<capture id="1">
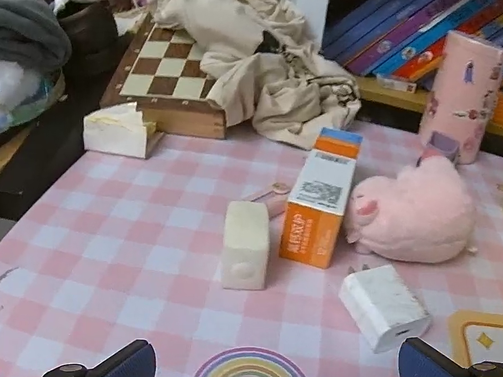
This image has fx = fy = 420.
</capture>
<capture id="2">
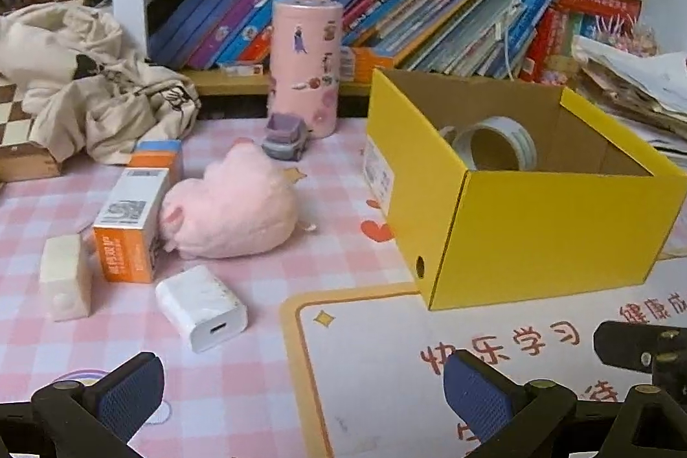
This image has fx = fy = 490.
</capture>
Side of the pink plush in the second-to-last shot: right.
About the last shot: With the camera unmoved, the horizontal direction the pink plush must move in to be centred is right.
